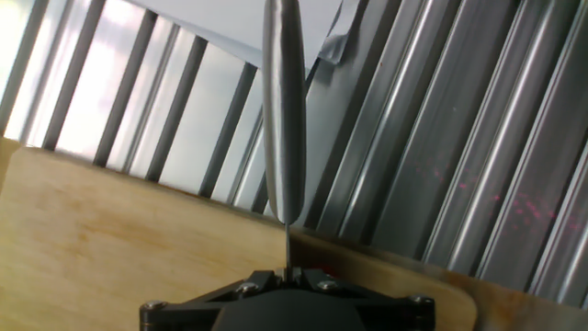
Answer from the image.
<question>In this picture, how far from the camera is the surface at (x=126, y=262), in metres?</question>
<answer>0.284 m</answer>
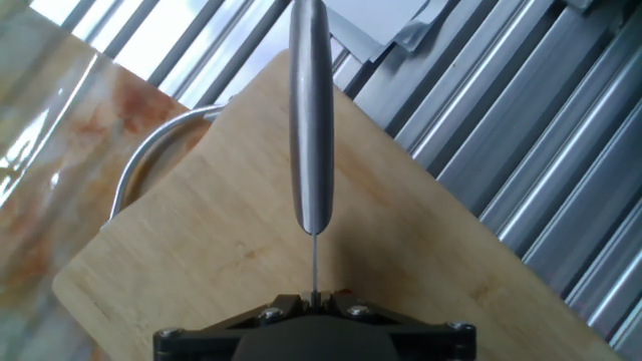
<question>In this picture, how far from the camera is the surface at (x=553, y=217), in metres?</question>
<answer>0.307 m</answer>
